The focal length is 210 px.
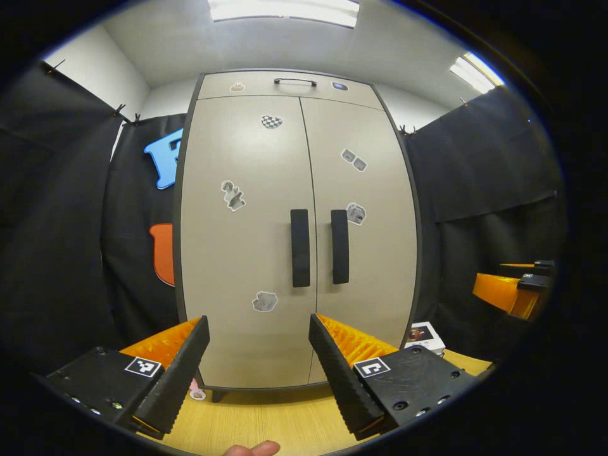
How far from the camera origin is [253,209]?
0.327m

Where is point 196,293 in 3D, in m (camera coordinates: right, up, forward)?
(-0.177, -0.128, 0.291)

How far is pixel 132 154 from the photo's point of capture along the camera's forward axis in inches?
23.21

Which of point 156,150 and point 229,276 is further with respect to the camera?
point 156,150

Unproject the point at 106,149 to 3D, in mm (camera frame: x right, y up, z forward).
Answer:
(-768, 383, 458)

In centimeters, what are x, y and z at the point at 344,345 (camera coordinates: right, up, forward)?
(2.7, -7.7, 10.0)

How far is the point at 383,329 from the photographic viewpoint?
15.01 inches

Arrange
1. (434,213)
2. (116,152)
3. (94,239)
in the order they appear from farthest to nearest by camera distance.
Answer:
(434,213) → (116,152) → (94,239)

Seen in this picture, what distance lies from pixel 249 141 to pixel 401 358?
1.291ft

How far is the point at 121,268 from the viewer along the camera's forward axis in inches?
20.91

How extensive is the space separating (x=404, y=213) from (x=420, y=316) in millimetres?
980

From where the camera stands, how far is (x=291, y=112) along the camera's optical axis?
0.363 metres

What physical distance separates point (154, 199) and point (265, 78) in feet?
2.111

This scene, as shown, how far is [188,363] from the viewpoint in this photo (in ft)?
0.246

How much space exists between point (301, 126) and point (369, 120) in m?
0.176

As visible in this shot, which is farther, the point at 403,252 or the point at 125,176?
the point at 125,176

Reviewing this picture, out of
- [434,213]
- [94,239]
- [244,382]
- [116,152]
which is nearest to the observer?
[244,382]

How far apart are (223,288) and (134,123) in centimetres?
101.4

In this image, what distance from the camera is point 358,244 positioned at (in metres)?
0.368

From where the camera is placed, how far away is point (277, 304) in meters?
0.324

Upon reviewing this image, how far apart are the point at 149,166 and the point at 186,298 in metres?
0.714

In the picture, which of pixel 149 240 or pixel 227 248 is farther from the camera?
pixel 149 240

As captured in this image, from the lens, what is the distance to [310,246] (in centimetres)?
34.3
